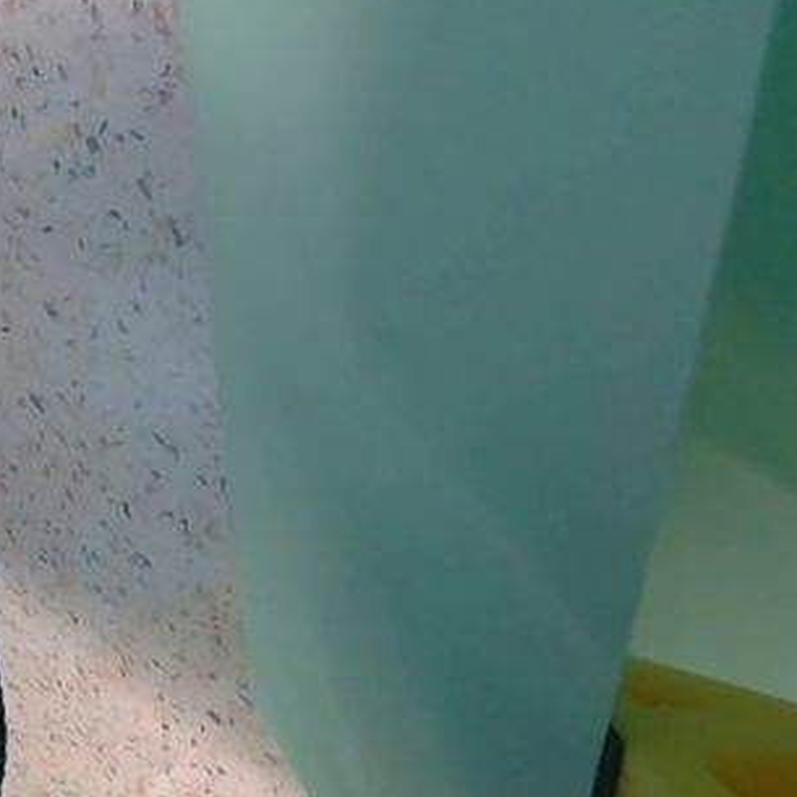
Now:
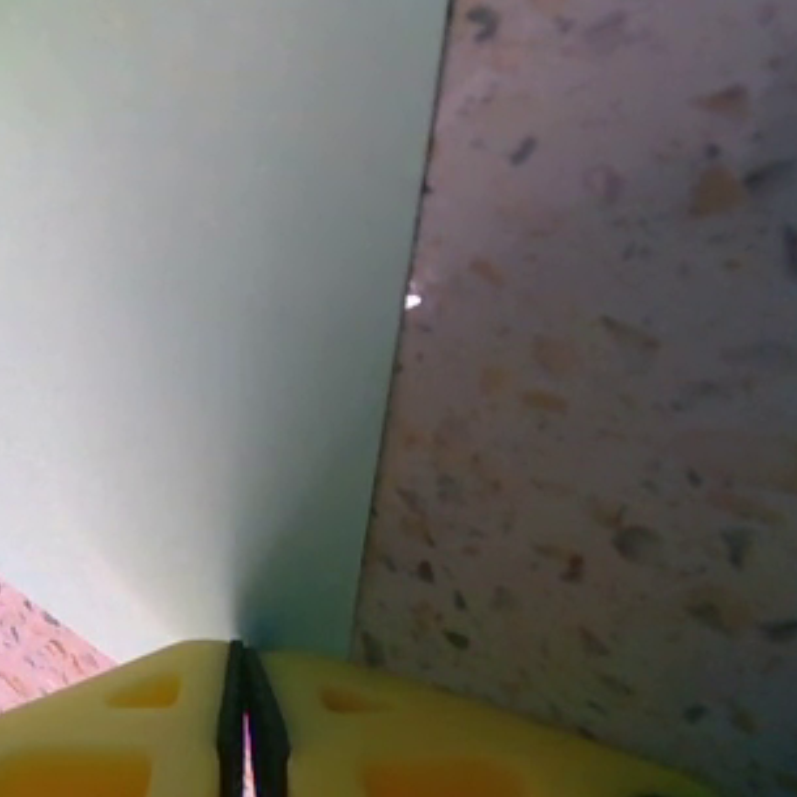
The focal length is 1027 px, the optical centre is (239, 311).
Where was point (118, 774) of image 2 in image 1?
on the gripper
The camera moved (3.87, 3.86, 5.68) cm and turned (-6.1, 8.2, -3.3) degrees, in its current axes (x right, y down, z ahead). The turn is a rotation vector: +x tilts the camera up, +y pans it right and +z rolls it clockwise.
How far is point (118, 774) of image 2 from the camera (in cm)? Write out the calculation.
Match in image 1: it moves with the camera, so can't triangulate
Depth by eye ~ 7.0 cm
